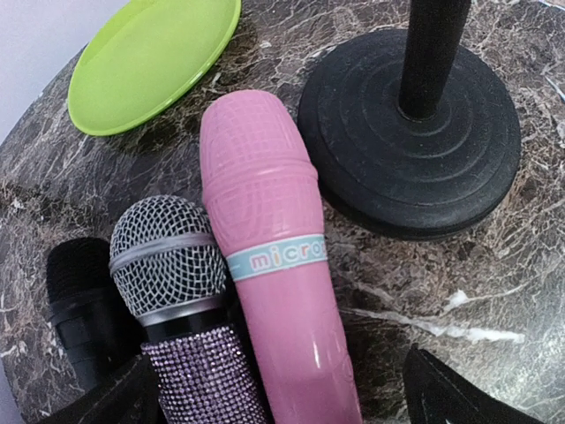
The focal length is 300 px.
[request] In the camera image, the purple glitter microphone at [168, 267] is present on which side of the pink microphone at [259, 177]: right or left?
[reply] left
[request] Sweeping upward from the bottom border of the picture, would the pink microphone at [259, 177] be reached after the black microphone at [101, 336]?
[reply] yes
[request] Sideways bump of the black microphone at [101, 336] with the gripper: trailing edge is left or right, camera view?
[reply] right
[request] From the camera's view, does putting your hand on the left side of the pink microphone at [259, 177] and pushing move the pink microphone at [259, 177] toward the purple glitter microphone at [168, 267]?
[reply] no
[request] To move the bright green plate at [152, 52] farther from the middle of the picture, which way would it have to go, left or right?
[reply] left
